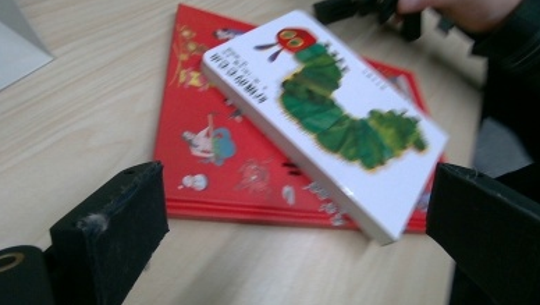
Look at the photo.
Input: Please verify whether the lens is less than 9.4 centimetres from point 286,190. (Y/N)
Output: N
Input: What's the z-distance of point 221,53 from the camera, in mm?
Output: 219 millimetres
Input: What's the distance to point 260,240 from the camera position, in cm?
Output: 18.4 centimetres
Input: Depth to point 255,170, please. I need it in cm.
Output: 19.5 centimetres
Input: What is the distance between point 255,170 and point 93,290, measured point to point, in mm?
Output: 139 millimetres
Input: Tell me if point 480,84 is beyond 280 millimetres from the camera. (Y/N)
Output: Y
